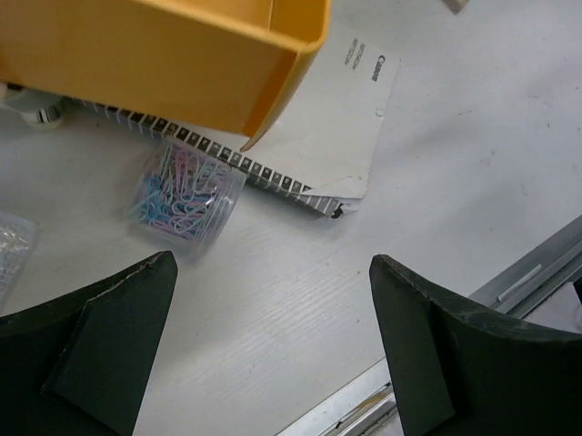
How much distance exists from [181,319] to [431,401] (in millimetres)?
183

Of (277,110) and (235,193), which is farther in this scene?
(235,193)

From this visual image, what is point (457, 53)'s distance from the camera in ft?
1.203

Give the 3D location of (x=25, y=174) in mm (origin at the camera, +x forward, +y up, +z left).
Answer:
(218, 29, 160)

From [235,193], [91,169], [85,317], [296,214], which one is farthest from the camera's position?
[296,214]

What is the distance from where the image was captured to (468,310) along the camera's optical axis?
85mm

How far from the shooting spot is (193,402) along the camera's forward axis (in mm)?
231

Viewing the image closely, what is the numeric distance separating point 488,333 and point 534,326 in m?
0.017

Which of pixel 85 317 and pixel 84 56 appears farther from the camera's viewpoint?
pixel 84 56

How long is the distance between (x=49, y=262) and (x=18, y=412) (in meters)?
0.175

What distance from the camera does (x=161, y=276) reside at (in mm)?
134

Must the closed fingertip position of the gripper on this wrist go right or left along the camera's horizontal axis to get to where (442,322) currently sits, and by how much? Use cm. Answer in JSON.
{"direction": "right", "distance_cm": 4.2}

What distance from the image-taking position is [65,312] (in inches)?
3.24

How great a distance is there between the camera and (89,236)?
0.738ft

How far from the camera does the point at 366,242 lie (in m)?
0.294

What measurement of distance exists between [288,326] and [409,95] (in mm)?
239

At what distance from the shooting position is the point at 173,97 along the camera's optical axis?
13.5 centimetres

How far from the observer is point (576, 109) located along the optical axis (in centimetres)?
42.0

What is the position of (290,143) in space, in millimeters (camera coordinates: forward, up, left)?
(266, 58, -5)

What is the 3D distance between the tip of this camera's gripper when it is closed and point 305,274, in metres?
0.126

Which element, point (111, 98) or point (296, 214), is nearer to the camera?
point (111, 98)

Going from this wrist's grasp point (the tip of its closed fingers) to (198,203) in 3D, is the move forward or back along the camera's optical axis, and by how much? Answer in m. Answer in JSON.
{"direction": "forward", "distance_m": 0.052}

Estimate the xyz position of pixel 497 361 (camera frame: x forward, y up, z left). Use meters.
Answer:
(0.061, -0.024, -0.037)

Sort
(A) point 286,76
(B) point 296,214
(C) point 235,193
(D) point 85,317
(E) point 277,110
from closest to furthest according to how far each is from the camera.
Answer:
(D) point 85,317 → (A) point 286,76 → (E) point 277,110 → (C) point 235,193 → (B) point 296,214

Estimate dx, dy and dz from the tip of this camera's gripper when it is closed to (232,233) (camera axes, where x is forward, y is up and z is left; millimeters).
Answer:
(107, 8, 32)

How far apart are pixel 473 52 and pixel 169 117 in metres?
0.361

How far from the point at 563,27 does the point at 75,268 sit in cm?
58.6
